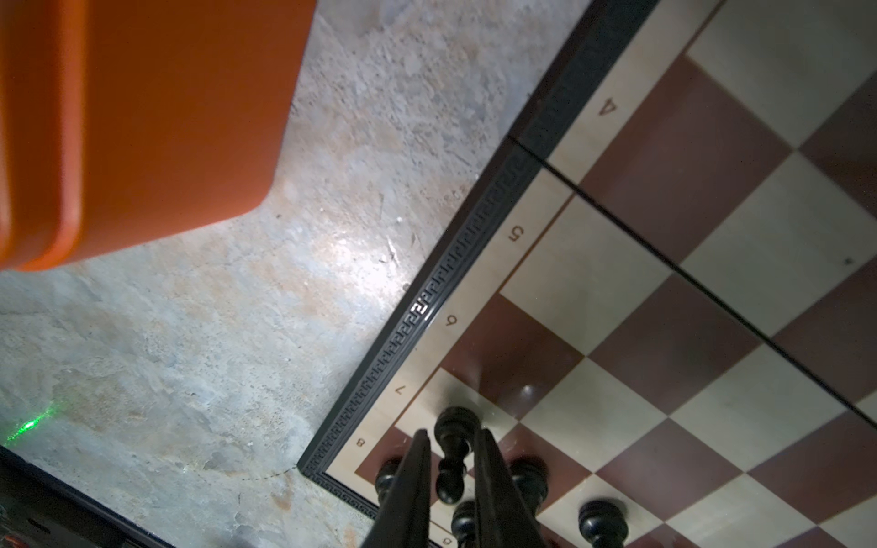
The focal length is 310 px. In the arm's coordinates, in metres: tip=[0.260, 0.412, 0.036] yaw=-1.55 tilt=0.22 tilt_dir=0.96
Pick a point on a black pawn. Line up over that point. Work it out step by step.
Black pawn: pixel (458, 423)
Spot straight below the gripper: (447, 446)
Gap right in the image ≈ 0.002 m
Gap up in the image ≈ 0.002 m
Image right, in the arm's axes = (cos(yaw), sin(yaw)) = (cos(-1.55), sin(-1.55)) = (0.021, -1.000)
Image up, in the arm's axes = (-sin(yaw), cos(yaw)) = (1.000, 0.021)
Move = gap right · image right + gap up · image up = 0.002 · (0.021, -1.000) + 0.002 · (1.000, 0.021) = (0.002, -0.002) m
Target = tip + move = (0.260, 0.412) + (0.002, -0.002) = (0.262, 0.410) m
Length of the move = √(0.002² + (-0.002)²) = 0.003 m
Already lined up (within 0.02 m)? 0.003 < 0.02, so yes
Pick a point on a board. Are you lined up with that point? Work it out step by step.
Board: pixel (637, 305)
Spot straight below the gripper: (447, 446)
Gap right in the image ≈ 0.049 m
Gap up in the image ≈ 0.043 m
Image right, in the arm's axes = (cos(yaw), sin(yaw)) = (cos(-1.55), sin(-1.55)) = (0.021, -1.000)
Image up, in the arm's axes = (-sin(yaw), cos(yaw)) = (1.000, 0.021)
Move = gap right · image right + gap up · image up = 0.049 · (0.021, -1.000) + 0.043 · (1.000, 0.021) = (0.044, -0.048) m
Target = tip + move = (0.260, 0.412) + (0.044, -0.048) = (0.304, 0.364) m
Length of the move = √(0.044² + (-0.048)²) = 0.065 m
Lined up (within 0.02 m)? 0.065 ≥ 0.02, so no
